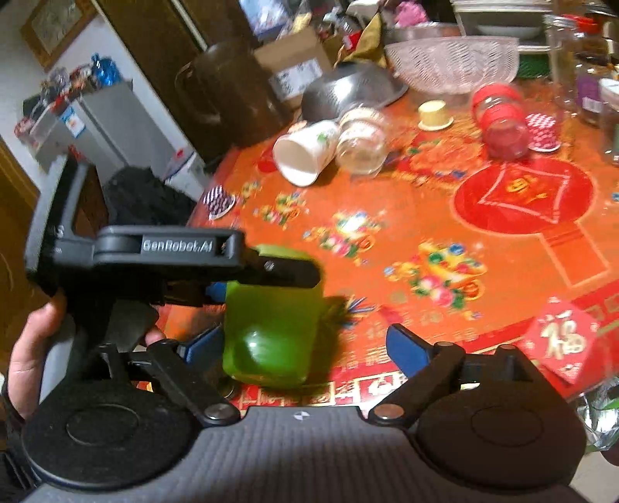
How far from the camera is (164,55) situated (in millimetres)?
897

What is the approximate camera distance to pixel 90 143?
1.04m

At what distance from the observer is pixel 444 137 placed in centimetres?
32.0

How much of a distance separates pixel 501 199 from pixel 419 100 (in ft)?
1.03

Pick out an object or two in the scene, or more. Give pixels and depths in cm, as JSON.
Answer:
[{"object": "green cup", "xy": [270, 329], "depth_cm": 16.2}]

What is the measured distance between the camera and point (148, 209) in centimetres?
104.3

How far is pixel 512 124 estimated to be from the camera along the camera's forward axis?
207mm

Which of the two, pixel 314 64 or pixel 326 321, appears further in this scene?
pixel 314 64

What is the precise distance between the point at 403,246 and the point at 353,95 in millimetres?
373

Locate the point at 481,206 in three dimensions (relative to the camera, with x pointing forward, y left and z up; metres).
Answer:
(0.225, -0.160, 0.047)

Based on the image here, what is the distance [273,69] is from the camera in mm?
611

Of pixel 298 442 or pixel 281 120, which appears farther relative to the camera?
pixel 281 120

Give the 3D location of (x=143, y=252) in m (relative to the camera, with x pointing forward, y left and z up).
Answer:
(0.114, 0.073, 0.003)

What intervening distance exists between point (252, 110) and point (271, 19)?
2.018 ft

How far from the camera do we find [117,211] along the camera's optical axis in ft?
3.29

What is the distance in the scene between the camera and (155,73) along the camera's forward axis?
94.5cm

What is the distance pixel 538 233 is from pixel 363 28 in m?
0.69

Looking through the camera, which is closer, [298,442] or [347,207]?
[298,442]
